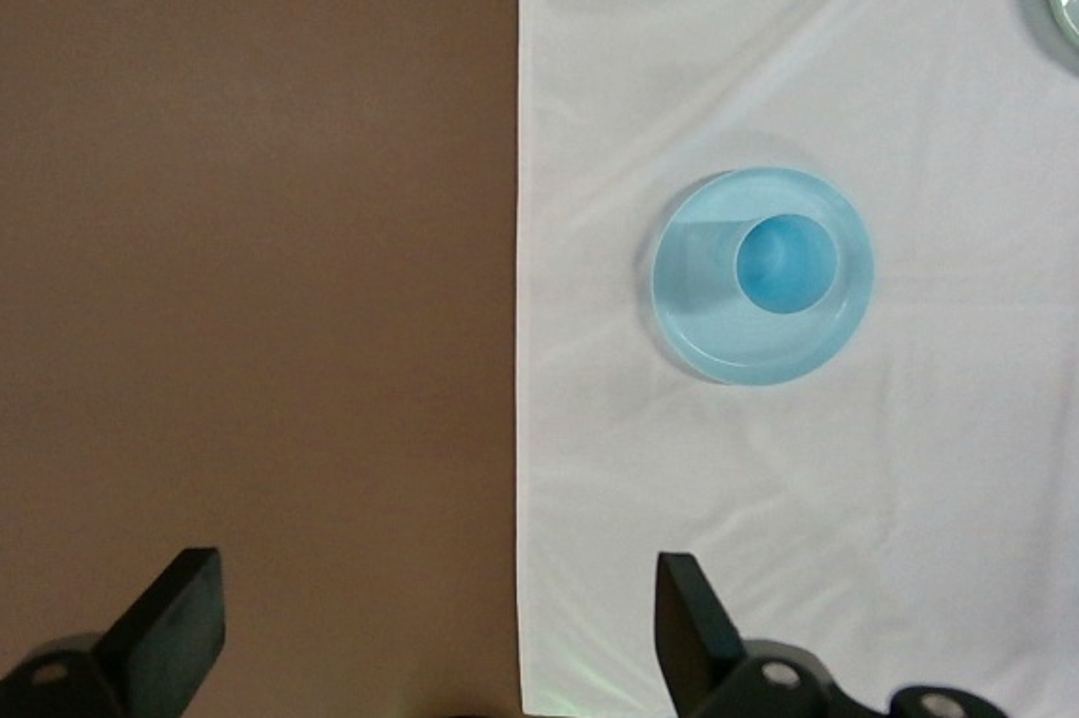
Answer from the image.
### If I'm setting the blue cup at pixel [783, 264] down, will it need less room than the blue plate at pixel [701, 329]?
yes

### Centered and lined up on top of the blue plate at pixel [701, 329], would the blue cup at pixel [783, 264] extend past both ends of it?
no

